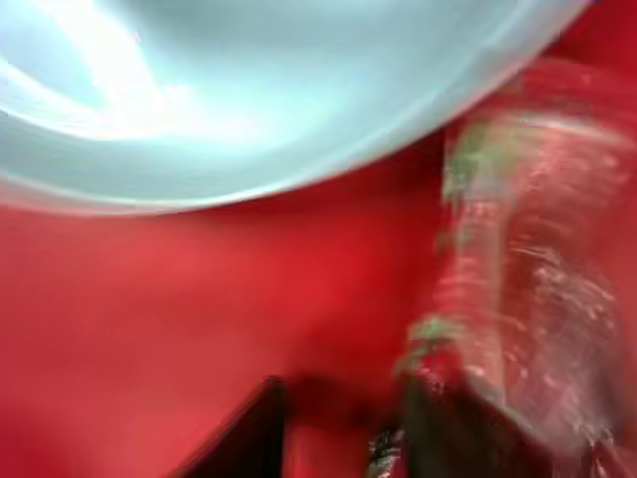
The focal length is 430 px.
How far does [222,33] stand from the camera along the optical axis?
0.309 feet

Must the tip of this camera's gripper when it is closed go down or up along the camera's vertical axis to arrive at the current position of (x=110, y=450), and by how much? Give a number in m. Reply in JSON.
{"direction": "down", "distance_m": 0.018}

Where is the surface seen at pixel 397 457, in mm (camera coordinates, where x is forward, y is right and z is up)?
(99, 18, -51)

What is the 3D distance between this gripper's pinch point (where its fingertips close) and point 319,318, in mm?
18

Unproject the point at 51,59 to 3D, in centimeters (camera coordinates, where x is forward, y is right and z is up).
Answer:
(9.9, -6.0, 4.0)

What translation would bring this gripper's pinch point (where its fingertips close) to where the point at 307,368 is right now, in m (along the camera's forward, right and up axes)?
(0.006, -0.008, 0.004)

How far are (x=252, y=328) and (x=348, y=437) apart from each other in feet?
0.11

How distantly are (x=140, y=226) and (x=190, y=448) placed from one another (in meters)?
0.06

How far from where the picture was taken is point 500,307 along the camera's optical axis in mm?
81

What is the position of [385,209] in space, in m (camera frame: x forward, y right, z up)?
(0.096, 0.015, 0.007)

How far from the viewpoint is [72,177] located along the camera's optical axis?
10.0 centimetres

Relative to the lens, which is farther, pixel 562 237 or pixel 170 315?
pixel 170 315

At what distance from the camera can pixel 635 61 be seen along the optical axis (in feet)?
0.28

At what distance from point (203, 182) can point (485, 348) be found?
0.220 ft

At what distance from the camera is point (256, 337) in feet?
0.34

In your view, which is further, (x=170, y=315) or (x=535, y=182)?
(x=170, y=315)

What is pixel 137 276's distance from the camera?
0.10 metres

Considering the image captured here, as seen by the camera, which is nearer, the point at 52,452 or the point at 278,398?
the point at 278,398

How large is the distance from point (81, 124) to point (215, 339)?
0.188 feet

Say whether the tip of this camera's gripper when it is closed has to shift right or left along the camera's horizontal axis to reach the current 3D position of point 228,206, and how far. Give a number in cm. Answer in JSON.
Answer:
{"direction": "left", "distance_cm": 2.6}

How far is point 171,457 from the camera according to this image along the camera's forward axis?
107 mm

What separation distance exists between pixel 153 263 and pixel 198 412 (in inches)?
1.47

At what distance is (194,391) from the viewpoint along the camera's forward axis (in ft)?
0.35

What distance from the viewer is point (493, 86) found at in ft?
0.26
